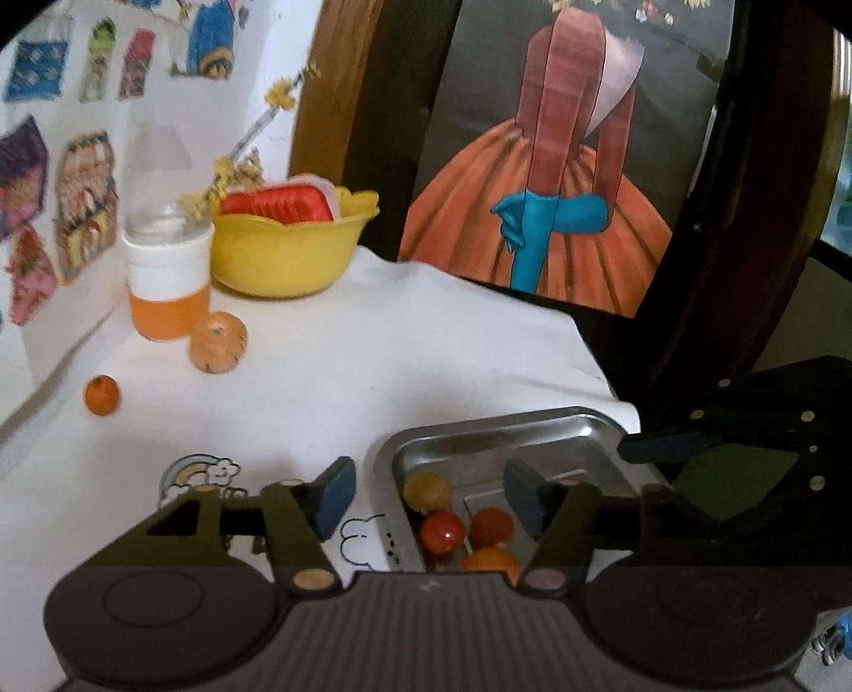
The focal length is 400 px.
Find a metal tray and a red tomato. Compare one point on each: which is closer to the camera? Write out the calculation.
Metal tray: at (563, 443), depth ~ 28.9 cm
Red tomato: at (442, 529), depth ~ 19.5 cm
Compare the depths: 19.5 < 28.9
Answer: red tomato
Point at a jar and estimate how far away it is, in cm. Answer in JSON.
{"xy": [166, 246], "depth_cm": 23.8}
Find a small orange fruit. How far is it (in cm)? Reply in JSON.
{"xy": [101, 395], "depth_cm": 19.8}
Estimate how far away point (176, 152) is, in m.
0.28
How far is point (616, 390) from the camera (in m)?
1.01
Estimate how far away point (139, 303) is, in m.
0.26
